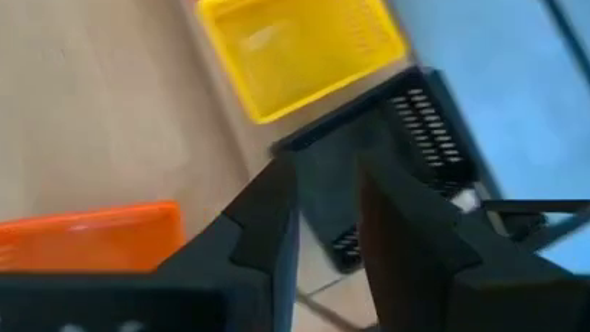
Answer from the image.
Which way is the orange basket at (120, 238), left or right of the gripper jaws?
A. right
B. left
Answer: B. left
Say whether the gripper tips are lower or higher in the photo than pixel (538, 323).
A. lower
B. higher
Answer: B. higher
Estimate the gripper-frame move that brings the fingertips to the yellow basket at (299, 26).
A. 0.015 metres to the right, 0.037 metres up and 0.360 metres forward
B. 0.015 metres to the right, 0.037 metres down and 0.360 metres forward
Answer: B. 0.015 metres to the right, 0.037 metres down and 0.360 metres forward
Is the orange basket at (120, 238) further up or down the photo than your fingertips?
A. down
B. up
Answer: A. down
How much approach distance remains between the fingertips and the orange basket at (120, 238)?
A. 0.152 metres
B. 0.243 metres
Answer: B. 0.243 metres
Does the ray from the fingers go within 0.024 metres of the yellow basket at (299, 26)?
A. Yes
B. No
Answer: B. No
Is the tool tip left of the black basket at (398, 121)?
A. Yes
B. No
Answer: A. Yes
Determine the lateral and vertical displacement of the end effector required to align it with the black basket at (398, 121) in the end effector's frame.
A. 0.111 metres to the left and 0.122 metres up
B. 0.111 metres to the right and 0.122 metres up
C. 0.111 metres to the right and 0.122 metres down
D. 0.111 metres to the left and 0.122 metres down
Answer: C. 0.111 metres to the right and 0.122 metres down
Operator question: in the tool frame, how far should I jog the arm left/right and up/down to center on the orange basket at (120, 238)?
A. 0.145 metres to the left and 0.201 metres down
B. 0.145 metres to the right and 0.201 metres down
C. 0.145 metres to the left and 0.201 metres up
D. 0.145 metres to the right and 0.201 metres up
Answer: A. 0.145 metres to the left and 0.201 metres down
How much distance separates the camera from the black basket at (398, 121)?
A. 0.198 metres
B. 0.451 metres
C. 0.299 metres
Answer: B. 0.451 metres
